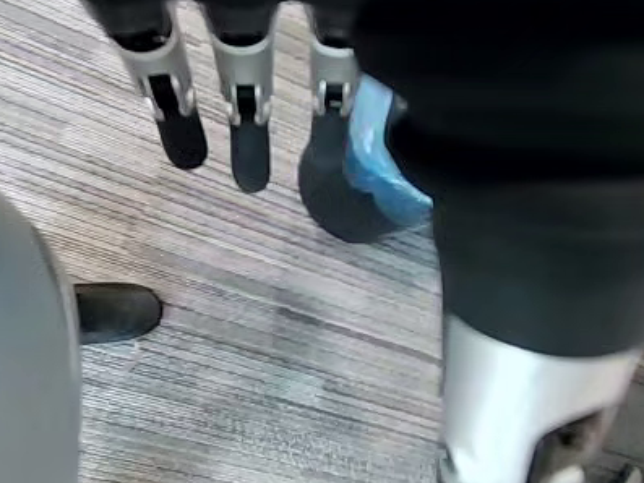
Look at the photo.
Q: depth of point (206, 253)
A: Its depth is about 578mm.
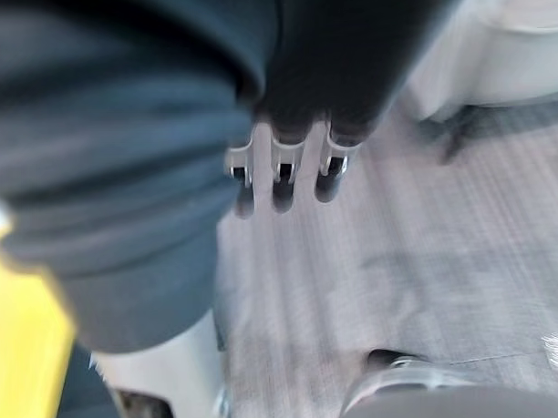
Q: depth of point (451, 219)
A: Its depth is about 563mm.
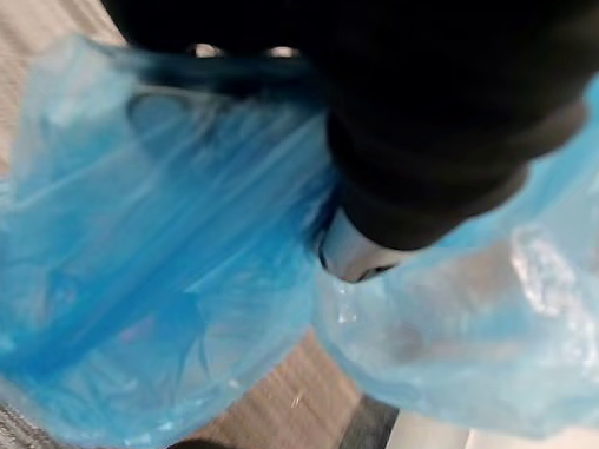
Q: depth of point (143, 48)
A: Its depth is about 73mm.
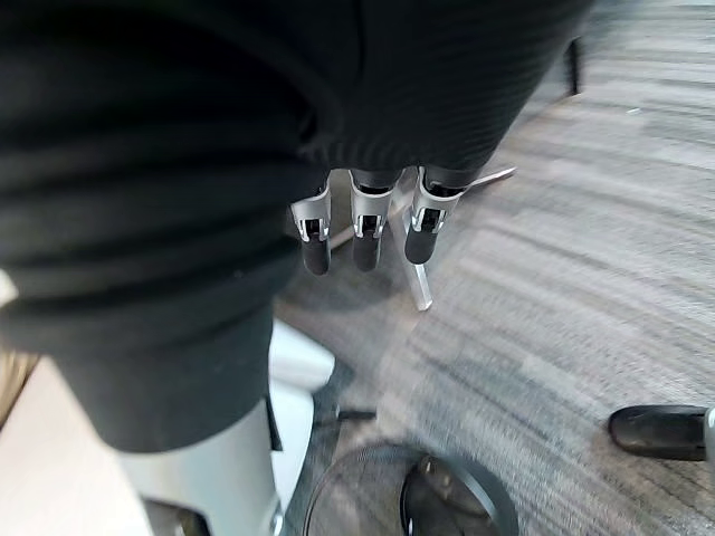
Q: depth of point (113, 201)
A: Its depth is about 43mm.
